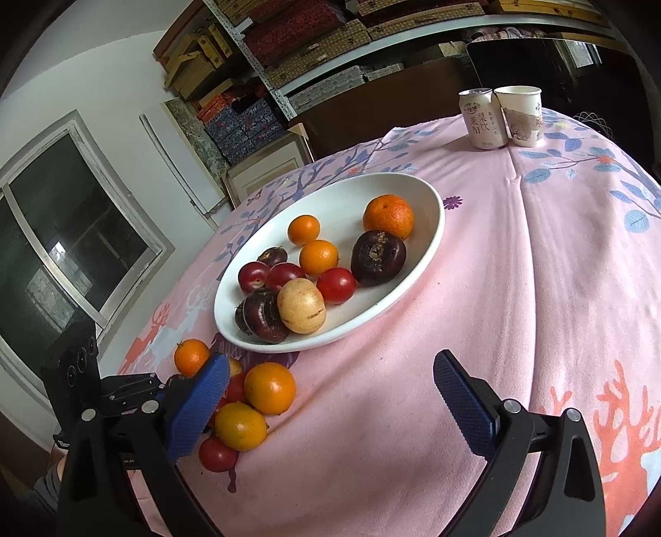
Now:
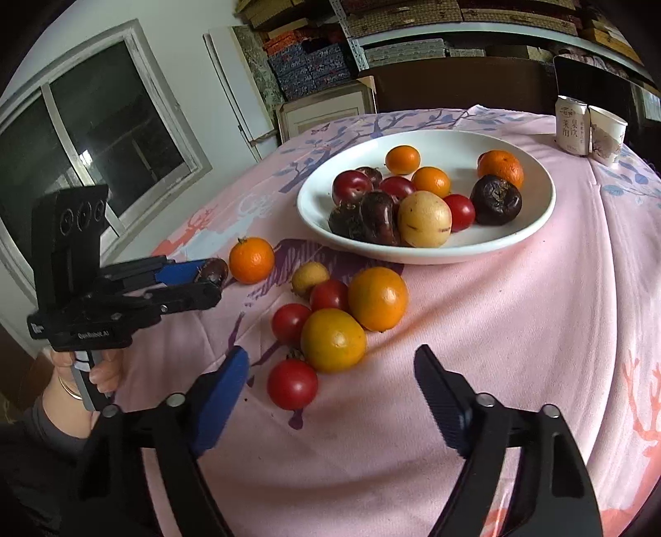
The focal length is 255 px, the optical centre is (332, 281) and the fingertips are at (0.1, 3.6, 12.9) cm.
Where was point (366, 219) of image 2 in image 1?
[248, 321]
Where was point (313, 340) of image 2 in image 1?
[221, 429]
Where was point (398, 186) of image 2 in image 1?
[280, 275]
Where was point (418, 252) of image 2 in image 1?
[295, 344]
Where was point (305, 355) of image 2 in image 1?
[220, 438]
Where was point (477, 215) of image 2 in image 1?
[359, 280]
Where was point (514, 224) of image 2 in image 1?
[399, 276]
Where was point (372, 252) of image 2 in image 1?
[261, 350]
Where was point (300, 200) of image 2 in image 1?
[215, 301]
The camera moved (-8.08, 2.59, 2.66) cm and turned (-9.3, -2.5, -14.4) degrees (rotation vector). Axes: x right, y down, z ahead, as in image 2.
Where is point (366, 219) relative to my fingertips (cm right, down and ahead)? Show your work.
In image 1: (248, 321)
Lens distortion: small
Without the rotation = (248, 321) rotated by (9.3, 2.5, 14.4) degrees = (258, 259)
Disparity in x = 258 − 366 = -108 px
Pixels from centre = 258 − 332 = -74 px
Depth = (focal length × move right − pixels from centre × move ahead) / disparity = (255 × (-8.08) − (-74) × 2.66) / (-108) = (-2060.4 − (-196.84)) / (-108) = -1863.56 / (-108) = 17.3 cm
Right of the camera = (x − centre x) × depth / focal length = (366 − 332) × 17.3 / 255 = 2.3 cm
Down from the camera = (y − centre y) × depth / focal length = (219 − 281) × 17.3 / 255 = -4.2 cm
From the fingertips = (right, down, depth) − fingertips = (2.3, -4.2, 17.3) − (0.1, 3.6, 12.9) = (2.2, -7.8, 4.4) cm
Would the fingertips close on that exact spot? no
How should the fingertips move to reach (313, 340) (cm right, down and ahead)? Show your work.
In image 1: (221, 429)
Lens distortion: too large to triangulate
Estimated depth ≈ 13.3 cm
Right of the camera = (x − centre x) × depth / focal length = (313 − 332) × 13.3 / 255 = -1.0 cm
Down from the camera = (y − centre y) × depth / focal length = (340 − 281) × 13.3 / 255 = 3.1 cm
From the fingertips = (right, down, depth) − fingertips = (-1.0, 3.1, 13.3) − (0.1, 3.6, 12.9) = (-1.1, -0.5, 0.4) cm
Would the fingertips close on that exact spot? yes
